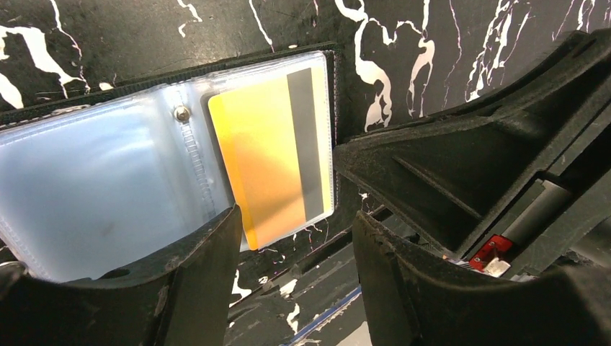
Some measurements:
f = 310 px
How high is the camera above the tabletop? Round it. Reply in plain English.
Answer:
The camera is at 5 inches.
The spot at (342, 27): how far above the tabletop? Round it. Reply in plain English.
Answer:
It's 0 inches up.
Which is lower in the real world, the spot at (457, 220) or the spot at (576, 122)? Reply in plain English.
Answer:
It's the spot at (457, 220).
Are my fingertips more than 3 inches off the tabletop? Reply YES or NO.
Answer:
NO
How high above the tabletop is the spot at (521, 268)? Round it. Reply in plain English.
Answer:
It's 4 inches up.
